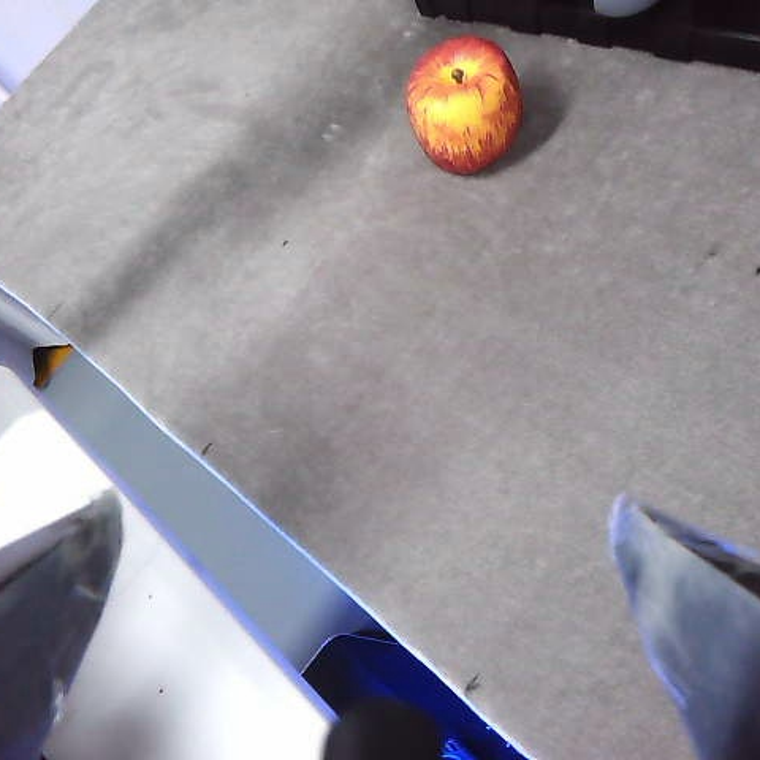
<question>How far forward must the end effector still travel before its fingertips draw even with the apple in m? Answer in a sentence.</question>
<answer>The along-axis distance from the fingertips to the apple works out to 0.327 metres.</answer>
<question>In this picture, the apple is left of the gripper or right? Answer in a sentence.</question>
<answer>From the hand's current position, the apple is to the right.</answer>
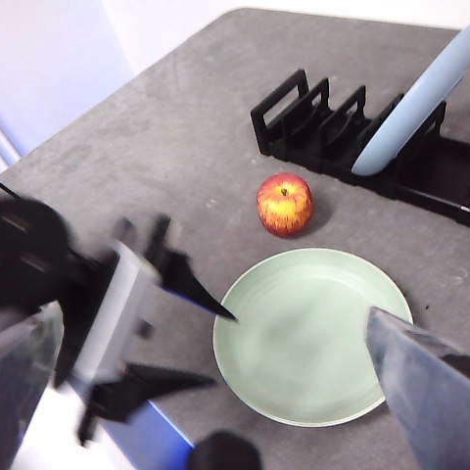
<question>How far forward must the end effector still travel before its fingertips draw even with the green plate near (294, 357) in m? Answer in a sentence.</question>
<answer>The along-axis distance from the fingertips to the green plate works out to 0.263 metres.</answer>
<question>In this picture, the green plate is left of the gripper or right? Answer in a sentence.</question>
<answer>From the hand's current position, the green plate is to the right.</answer>
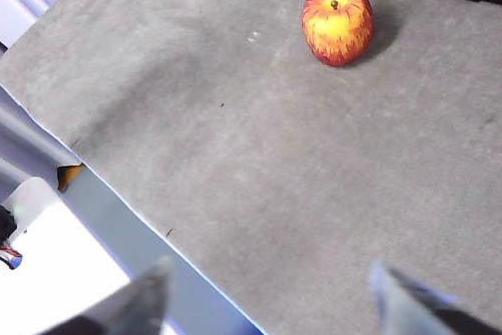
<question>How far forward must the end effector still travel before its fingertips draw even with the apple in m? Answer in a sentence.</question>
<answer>The along-axis distance from the fingertips to the apple works out to 0.328 metres.</answer>
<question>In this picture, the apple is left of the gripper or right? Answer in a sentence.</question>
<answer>From the hand's current position, the apple is to the right.</answer>
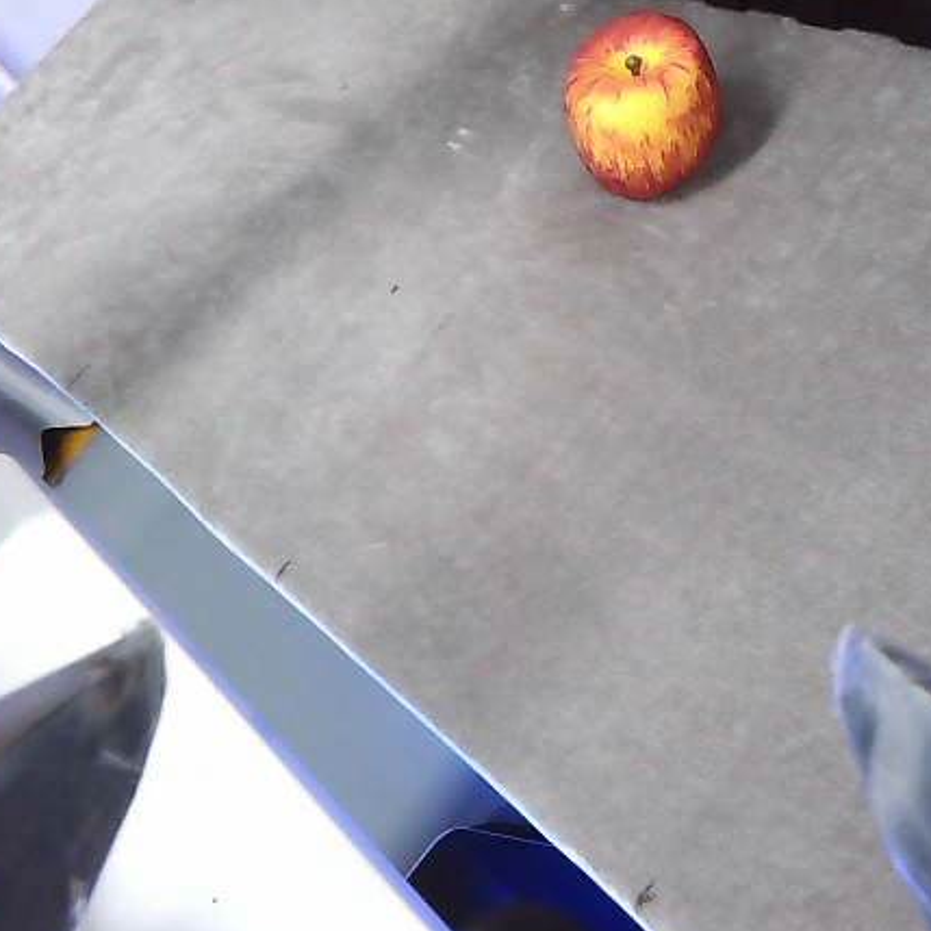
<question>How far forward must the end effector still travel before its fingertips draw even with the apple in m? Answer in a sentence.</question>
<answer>The along-axis distance from the fingertips to the apple works out to 0.329 metres.</answer>
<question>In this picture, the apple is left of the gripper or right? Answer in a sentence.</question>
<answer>From the hand's current position, the apple is to the right.</answer>
